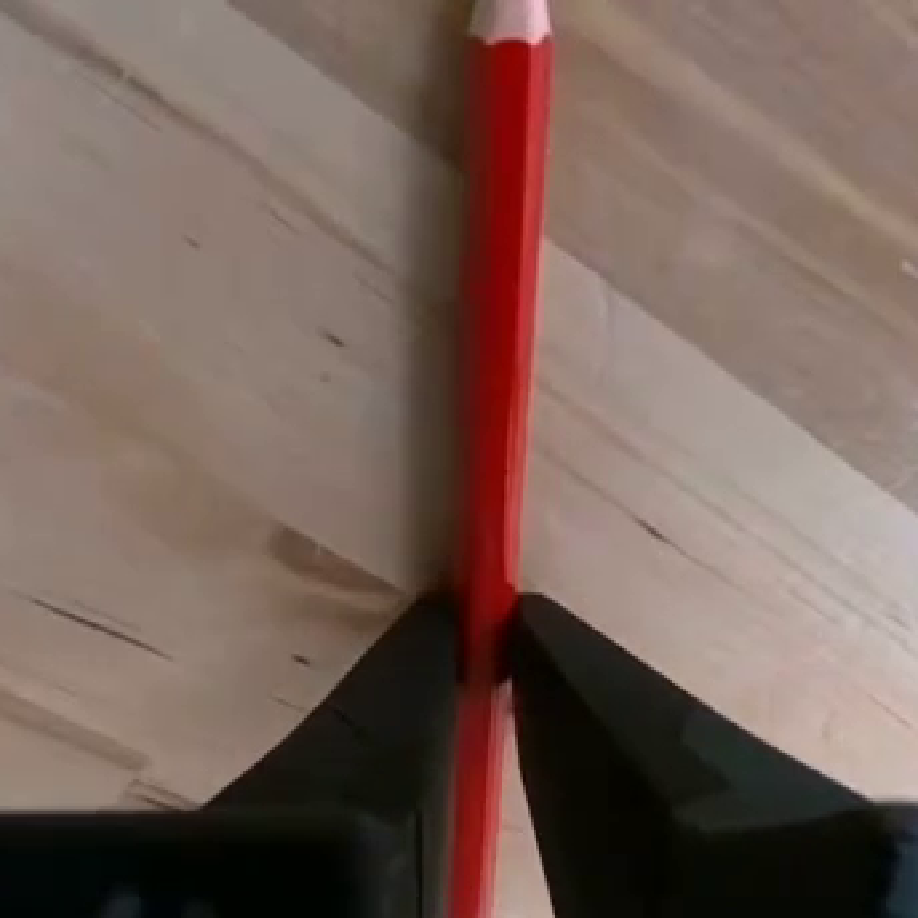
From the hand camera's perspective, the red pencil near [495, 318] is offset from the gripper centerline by 0.041 m up.
